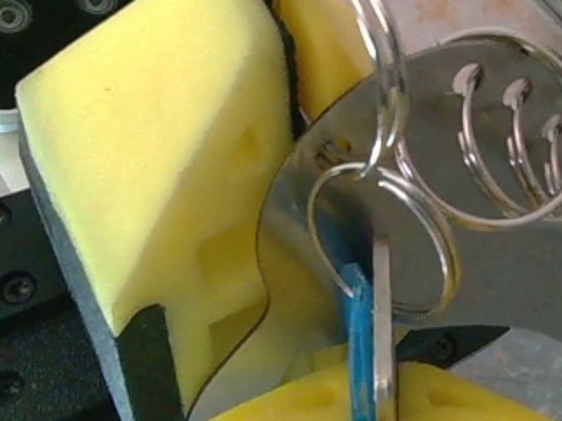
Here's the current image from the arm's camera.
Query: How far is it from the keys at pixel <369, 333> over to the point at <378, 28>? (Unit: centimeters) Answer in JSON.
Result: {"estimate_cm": 3.4}
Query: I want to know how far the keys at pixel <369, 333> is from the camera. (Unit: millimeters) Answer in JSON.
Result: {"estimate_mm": 78}
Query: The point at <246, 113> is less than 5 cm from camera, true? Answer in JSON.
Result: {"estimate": false}
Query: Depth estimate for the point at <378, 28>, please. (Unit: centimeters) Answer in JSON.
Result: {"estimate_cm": 7.3}
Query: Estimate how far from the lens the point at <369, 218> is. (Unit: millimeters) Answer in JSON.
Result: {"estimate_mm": 82}
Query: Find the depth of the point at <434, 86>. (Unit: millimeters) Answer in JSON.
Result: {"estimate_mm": 73}
